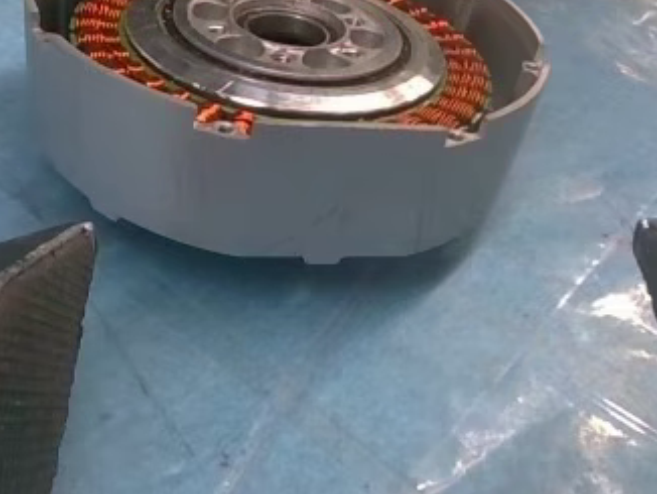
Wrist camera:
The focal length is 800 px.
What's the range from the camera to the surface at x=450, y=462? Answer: 111 mm.
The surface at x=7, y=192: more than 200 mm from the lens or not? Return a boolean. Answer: False
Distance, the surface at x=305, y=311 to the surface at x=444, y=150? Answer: 34 mm.
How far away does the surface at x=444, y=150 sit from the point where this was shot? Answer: 115 mm.
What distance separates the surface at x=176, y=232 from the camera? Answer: 117 mm.
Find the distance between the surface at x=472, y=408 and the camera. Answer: 120 mm.
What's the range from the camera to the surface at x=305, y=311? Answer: 128 mm.
